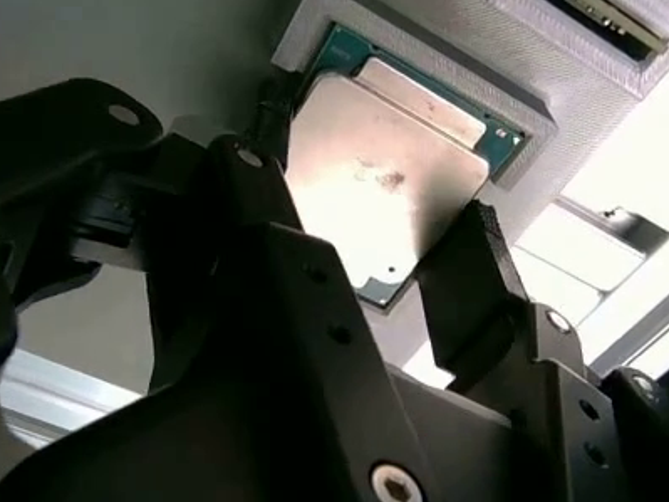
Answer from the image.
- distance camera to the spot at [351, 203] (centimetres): 14.6
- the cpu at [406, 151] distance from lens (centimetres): 13.9
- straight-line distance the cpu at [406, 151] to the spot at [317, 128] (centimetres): 1.9
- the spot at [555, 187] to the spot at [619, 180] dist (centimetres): 2.0
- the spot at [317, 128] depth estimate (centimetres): 13.6
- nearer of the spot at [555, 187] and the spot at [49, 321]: spot at [555, 187]
